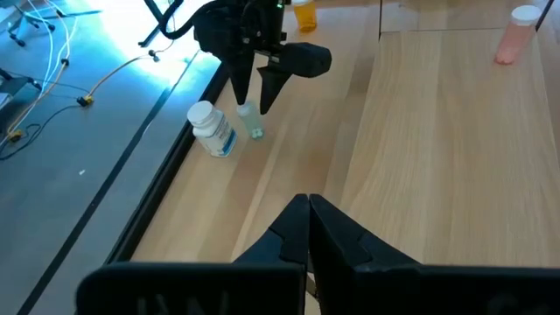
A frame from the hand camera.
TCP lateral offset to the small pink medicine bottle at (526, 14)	Right by 10in.
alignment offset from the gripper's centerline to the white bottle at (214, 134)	Left by 4in / down by 2in.
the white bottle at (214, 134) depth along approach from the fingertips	12in.
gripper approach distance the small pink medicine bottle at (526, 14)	10in.
